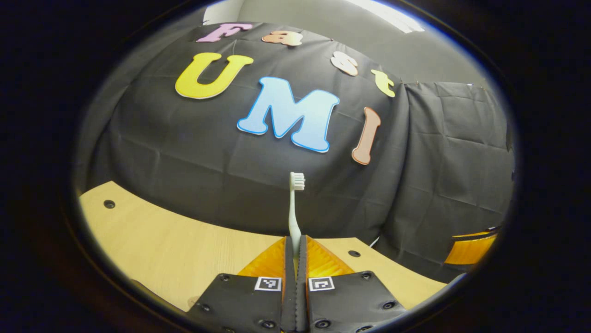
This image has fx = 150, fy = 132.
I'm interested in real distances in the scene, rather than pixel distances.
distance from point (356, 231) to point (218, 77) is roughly 121.2 centimeters
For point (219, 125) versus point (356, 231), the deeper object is point (356, 231).
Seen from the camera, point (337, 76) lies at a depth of 69.4 centimeters.
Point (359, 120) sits 71.7 centimeters from the camera.
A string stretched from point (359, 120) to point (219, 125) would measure 70.1 centimeters.
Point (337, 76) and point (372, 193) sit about 82.9 centimeters from each other.
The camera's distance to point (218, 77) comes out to 49.5 centimeters.
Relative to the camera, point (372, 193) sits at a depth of 78.2 centimeters.
